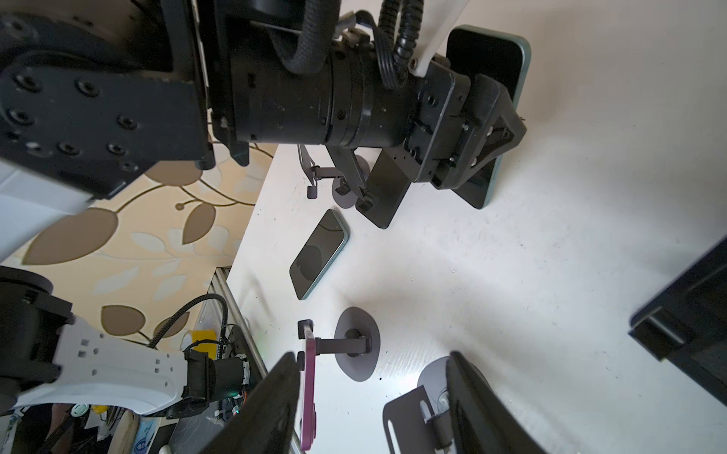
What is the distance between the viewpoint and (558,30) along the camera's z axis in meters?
0.257

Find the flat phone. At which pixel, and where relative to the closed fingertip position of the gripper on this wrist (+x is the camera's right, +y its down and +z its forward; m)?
[320,255], offset (-0.081, 0.001, 0.326)

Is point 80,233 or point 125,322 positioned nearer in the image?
point 80,233

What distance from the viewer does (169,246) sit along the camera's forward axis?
615mm

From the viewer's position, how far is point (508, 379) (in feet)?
0.744

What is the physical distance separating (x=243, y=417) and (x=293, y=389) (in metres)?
0.027

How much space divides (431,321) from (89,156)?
28.8cm

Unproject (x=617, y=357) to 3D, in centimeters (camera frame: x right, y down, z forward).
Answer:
(18.1, 9.3, 18.6)

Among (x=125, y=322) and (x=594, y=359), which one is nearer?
(x=594, y=359)

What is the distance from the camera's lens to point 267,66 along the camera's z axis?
12.7 cm

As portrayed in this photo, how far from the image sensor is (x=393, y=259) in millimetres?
331

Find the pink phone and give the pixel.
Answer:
(308,393)

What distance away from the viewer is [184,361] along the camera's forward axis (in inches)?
16.01

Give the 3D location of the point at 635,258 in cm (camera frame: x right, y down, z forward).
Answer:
(19.9, 2.6, 19.0)

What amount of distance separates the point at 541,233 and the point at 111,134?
0.297m

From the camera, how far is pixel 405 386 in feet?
0.942

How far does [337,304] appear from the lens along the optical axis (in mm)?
382

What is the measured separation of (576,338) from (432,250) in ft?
0.471

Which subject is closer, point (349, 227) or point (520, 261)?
point (520, 261)
